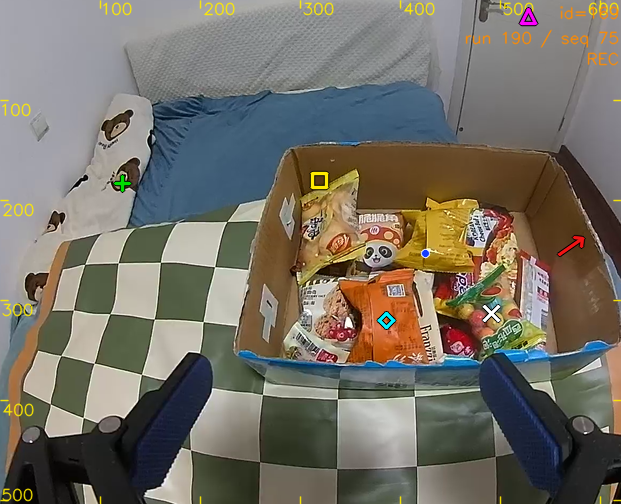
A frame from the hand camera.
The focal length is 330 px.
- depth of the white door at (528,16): 998 millimetres.
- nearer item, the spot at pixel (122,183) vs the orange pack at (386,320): The orange pack at (386,320).
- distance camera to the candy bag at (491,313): 261 millimetres.
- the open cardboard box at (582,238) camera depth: 248 millimetres.
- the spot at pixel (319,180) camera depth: 392 millimetres.
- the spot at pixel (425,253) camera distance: 304 millimetres.
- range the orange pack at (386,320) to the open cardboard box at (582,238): 222 millimetres.
